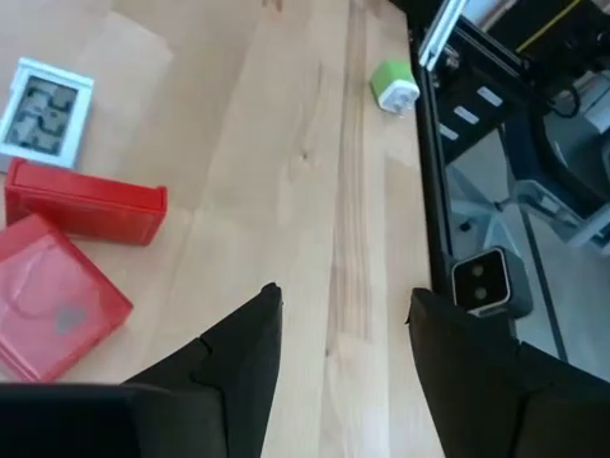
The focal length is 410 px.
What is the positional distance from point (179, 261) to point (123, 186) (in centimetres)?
5.2

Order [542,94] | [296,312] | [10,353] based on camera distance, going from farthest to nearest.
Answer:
[542,94]
[296,312]
[10,353]

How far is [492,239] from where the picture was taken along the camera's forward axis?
1.87m

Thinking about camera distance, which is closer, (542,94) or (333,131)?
(333,131)

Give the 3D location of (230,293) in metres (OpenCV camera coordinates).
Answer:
(-0.041, 0.035, 0.224)

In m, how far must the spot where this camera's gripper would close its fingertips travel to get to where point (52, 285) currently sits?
0.12

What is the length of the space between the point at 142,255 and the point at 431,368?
0.16 meters

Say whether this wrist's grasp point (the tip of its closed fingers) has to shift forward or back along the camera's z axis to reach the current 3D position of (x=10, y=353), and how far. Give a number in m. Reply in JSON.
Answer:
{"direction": "forward", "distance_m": 0.031}

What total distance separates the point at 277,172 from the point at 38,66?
0.484ft

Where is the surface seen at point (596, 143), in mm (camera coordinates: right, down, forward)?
(1152, -339, 1610)

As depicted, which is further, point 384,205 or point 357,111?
point 357,111

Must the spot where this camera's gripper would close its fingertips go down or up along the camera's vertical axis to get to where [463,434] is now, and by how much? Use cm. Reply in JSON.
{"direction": "down", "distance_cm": 1.8}

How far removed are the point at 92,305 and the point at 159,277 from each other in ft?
0.16

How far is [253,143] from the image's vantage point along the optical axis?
0.948 feet

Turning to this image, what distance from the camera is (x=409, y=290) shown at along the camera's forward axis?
11.92 inches

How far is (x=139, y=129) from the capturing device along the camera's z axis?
24.4 cm

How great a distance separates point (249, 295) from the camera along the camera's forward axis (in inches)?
9.05

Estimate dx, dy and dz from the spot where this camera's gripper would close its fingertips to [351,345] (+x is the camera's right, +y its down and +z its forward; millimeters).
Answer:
(18, 51, 141)

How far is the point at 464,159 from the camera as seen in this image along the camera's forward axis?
6.510 ft

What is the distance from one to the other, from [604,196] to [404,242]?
4.528 feet

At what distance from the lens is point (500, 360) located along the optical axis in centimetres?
6.6

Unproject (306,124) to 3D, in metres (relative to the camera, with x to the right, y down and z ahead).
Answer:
(0.001, -0.084, 0.331)

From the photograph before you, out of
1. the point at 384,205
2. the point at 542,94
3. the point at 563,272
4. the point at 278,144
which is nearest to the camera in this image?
the point at 278,144

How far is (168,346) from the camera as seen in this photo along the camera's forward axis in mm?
194

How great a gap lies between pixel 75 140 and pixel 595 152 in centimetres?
182.6

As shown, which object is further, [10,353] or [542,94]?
[542,94]

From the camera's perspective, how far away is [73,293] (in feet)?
0.52
